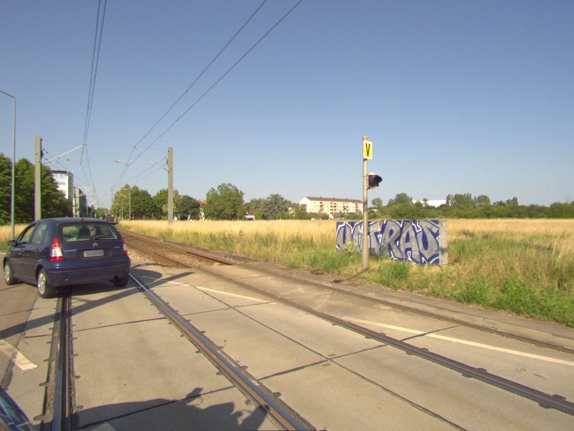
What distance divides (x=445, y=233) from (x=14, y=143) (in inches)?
881

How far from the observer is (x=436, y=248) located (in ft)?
29.9

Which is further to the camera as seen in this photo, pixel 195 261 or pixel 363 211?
pixel 195 261

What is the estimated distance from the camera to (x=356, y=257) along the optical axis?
9.61m

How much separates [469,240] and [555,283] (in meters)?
6.04

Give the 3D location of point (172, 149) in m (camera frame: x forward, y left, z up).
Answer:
(29.39, 9.48, 5.31)

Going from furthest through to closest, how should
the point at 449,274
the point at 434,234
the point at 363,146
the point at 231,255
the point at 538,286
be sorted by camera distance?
1. the point at 231,255
2. the point at 434,234
3. the point at 363,146
4. the point at 449,274
5. the point at 538,286

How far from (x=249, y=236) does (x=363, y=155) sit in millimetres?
7342

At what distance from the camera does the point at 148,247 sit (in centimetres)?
681

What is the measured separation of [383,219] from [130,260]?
7152mm

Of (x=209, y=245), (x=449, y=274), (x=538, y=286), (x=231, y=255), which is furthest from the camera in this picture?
(x=209, y=245)

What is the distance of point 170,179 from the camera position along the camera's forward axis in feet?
95.9

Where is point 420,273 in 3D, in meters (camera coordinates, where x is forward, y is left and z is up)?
(8.48, -3.14, -1.31)

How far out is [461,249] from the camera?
1062 cm

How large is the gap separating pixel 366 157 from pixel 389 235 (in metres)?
2.92

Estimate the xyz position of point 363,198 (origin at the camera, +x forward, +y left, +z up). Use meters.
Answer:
(8.45, -1.80, 0.39)

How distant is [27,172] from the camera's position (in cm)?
5780

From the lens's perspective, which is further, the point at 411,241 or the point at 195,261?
the point at 195,261

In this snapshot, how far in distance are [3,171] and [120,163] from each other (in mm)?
31518

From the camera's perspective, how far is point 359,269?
29.5 ft

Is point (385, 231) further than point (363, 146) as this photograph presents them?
Yes

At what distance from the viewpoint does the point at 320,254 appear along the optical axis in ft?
37.3

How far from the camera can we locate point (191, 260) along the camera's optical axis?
15080mm
